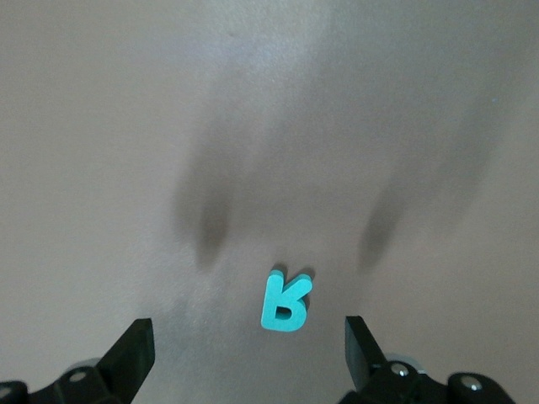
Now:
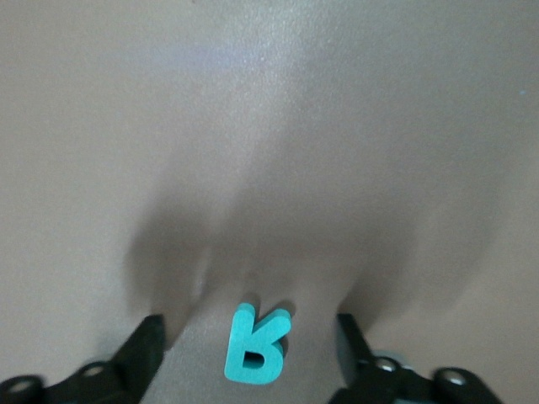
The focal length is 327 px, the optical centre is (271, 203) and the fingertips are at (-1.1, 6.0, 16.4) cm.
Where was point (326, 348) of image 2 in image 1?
[340, 304]
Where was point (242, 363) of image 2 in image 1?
[274, 315]
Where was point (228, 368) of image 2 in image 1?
[264, 319]
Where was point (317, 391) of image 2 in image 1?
[332, 339]
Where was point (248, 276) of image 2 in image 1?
[277, 249]
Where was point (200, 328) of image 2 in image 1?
[240, 290]
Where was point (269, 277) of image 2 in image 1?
[294, 249]
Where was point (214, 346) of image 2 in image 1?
[252, 303]
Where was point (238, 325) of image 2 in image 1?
[271, 286]
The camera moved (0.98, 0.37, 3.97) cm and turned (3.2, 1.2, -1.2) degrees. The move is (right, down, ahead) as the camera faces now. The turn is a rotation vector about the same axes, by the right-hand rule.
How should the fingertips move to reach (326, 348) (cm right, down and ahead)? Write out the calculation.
In image 1: (340, 304)
Lens distortion: small
Without the rotation = (340, 304) rotated by (-3.2, -1.2, 1.2) degrees = (332, 325)
Disparity in y = 325 − 348 = -23 px
Pixels from centre = 325 − 203 = 122 px
Depth = (focal length × move down − pixels from centre × move ahead) / disparity = (327 × 0.37 − 122 × 3.97) / (-23) = (120.99 − 484.34) / (-23) = -363.35 / (-23) = 15.8 cm
Right of the camera = (x − centre x) × depth / focal length = (326 − 271) × 15.8 / 327 = 2.7 cm
Down from the camera = (y − centre y) × depth / focal length = (348 − 203) × 15.8 / 327 = 7.0 cm
From the fingertips = (right, down, depth) − fingertips = (2.7, 7.0, 15.8) − (-1.1, 6.0, 16.4) = (3.8, 1.0, -0.6) cm
Between the fingers? maybe
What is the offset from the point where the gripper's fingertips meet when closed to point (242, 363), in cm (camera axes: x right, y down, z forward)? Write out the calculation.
In image 1: (274, 315)
Lens distortion: small
Without the rotation = (274, 315) rotated by (-3.2, -1.2, 1.2) degrees = (265, 336)
Disparity in y = 336 − 363 = -27 px
Pixels from centre = 336 − 203 = 133 px
Depth = (focal length × move down − pixels from centre × move ahead) / disparity = (327 × 0.37 − 133 × 3.97) / (-27) = (120.99 − 528.01) / (-27) = -407.02 / (-27) = 15.1 cm
Right of the camera = (x − centre x) × depth / focal length = (242 − 271) × 15.1 / 327 = -1.3 cm
Down from the camera = (y − centre y) × depth / focal length = (363 − 203) × 15.1 / 327 = 7.4 cm
From the fingertips = (right, down, depth) − fingertips = (-1.3, 7.4, 15.1) − (-1.1, 6.0, 16.4) = (-0.2, 1.4, -1.3) cm
Between the fingers? maybe
